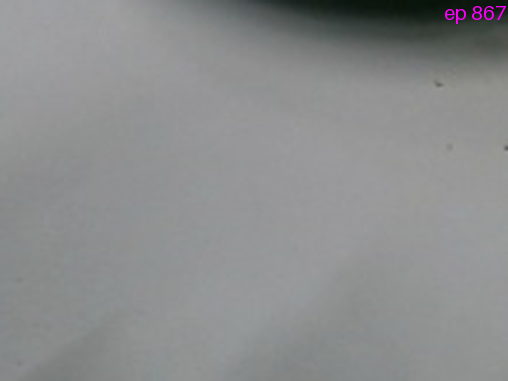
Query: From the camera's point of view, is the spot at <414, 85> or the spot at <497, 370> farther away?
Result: The spot at <414, 85>.
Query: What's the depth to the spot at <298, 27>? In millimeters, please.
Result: 190 mm.
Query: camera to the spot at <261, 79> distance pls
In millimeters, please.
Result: 174 mm.
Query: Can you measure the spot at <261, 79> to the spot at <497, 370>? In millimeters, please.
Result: 93 mm.
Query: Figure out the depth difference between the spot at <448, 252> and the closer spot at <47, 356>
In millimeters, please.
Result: 30 mm.
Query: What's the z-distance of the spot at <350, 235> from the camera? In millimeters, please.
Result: 148 mm.
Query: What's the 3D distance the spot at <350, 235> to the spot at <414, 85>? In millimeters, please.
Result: 57 mm.
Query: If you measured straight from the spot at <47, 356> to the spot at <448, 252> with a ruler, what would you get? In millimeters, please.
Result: 93 mm.
